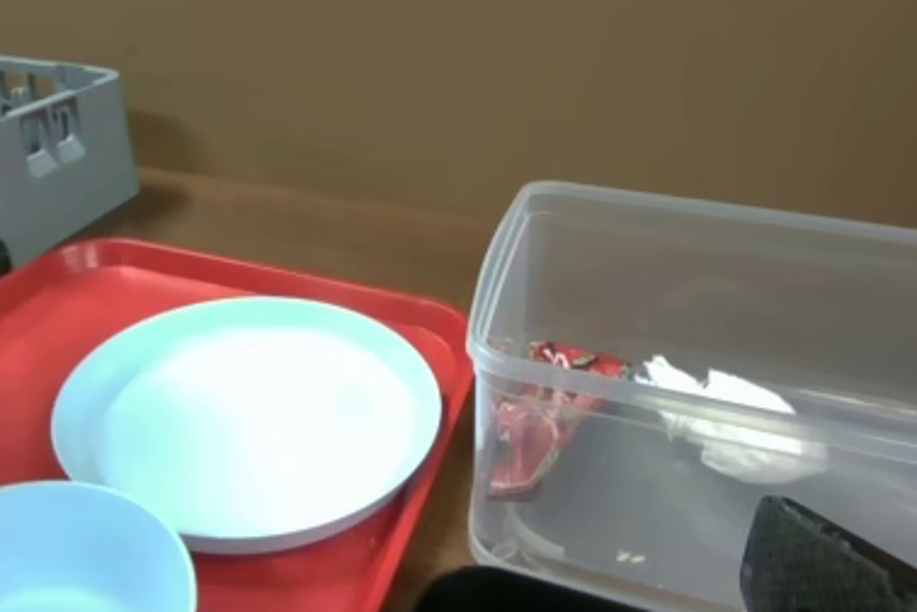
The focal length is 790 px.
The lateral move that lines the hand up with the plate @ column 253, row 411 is 2 inches to the left.
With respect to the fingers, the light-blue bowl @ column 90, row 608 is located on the left.
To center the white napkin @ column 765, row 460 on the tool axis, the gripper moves 5 inches to the right and 4 inches down.
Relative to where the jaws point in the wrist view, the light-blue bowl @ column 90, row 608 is 7 inches down.
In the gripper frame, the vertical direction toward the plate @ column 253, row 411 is down.
